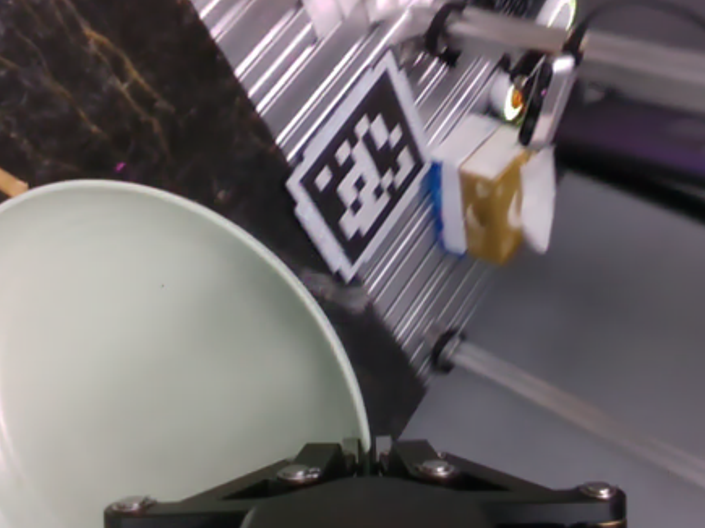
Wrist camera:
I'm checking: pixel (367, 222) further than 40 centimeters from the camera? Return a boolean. true
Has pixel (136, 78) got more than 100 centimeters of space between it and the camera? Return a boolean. false
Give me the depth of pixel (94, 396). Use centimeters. 22.2 centimeters
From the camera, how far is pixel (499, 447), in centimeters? 112.9 centimeters
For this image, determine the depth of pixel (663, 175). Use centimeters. 81.4 centimeters
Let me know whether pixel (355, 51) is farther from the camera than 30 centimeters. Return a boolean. true
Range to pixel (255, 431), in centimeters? 20.9 centimeters
